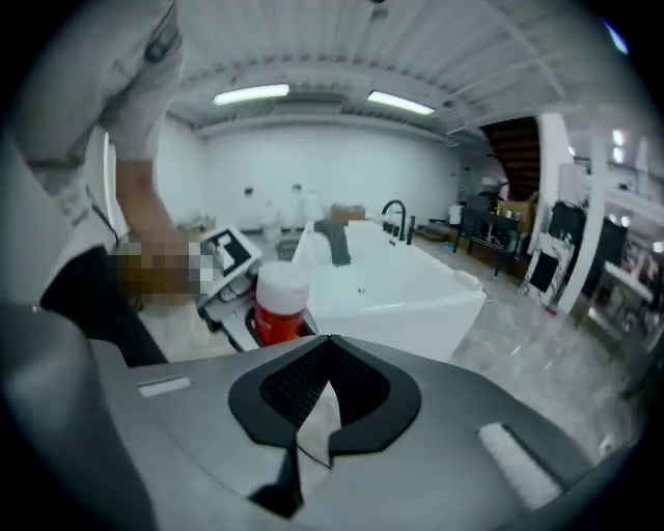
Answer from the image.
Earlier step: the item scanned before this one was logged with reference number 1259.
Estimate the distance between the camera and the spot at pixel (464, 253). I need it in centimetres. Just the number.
235
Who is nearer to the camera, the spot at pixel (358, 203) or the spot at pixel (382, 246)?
spot at pixel (382, 246)
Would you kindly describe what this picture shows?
A wide-angle view from a gripper shows a white bathtub with a black tap, a red and white container in front of it, and a person standing on the left in a bright, white-walled room.
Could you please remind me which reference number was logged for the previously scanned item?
The reference number logged was 1259.
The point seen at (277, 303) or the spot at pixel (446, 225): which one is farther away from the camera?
spot at pixel (446, 225)
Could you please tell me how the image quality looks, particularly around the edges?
The image is somewhat soft, with strong fisheye distortion and dark corners.
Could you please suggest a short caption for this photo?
Gripper's view of a bathroom showroom
